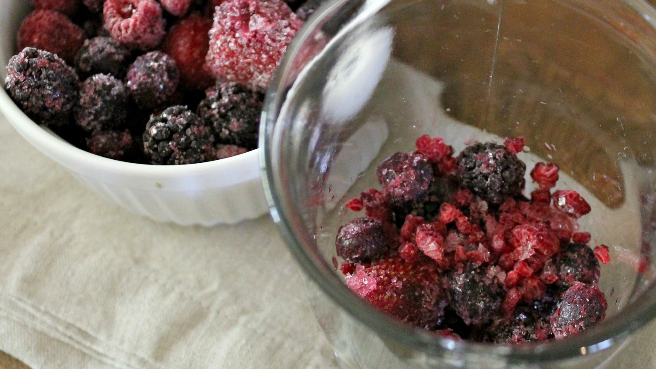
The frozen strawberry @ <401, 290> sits 0.340m from the camera.
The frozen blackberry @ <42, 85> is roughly 0.019m across.
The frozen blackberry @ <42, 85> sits 0.365m from the camera.
